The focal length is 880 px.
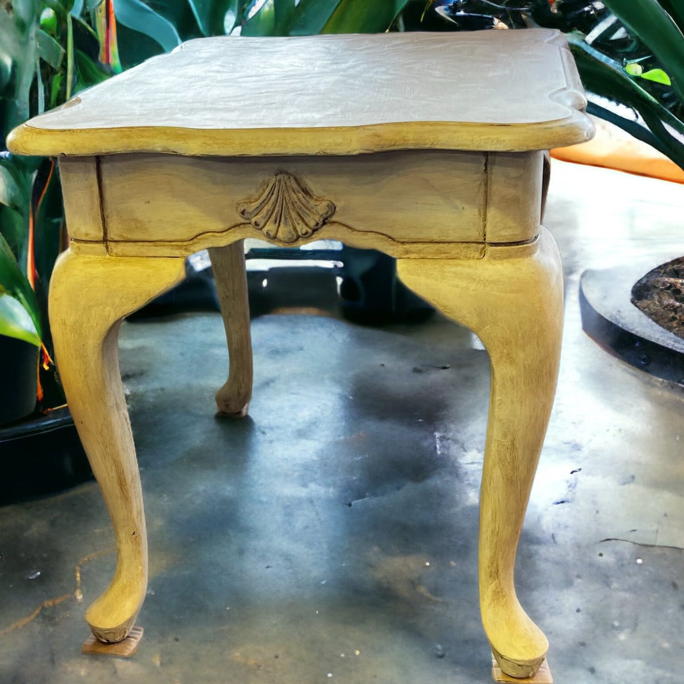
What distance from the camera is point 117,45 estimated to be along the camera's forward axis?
1.27m

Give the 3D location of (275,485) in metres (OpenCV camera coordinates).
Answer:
(-0.09, 0.19, 1.18)

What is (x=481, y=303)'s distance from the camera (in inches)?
29.0

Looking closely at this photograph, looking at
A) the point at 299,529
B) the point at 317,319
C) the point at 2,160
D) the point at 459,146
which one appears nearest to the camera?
the point at 459,146

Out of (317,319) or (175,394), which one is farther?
(317,319)

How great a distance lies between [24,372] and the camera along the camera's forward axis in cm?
110

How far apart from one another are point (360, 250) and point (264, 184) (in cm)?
96

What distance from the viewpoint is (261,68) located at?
2.96ft

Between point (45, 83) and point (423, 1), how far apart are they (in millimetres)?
624

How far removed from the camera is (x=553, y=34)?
42.3 inches

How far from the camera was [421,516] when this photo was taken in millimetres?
1118

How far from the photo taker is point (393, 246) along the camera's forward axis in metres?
0.75

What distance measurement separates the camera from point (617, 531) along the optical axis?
1092mm

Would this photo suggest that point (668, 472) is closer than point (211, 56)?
No

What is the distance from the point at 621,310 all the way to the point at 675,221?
751 millimetres

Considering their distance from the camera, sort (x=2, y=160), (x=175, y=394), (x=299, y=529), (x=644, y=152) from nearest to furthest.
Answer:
(x=2, y=160)
(x=299, y=529)
(x=175, y=394)
(x=644, y=152)

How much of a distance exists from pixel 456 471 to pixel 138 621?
0.48m

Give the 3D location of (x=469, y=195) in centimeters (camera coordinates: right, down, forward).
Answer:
(10, -12, 71)

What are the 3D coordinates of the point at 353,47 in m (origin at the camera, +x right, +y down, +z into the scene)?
(0.01, -0.33, 1.00)

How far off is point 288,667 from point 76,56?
30.4 inches

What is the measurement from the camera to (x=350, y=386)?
1456mm

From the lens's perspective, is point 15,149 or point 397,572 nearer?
point 15,149

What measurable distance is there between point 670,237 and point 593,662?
1.45m
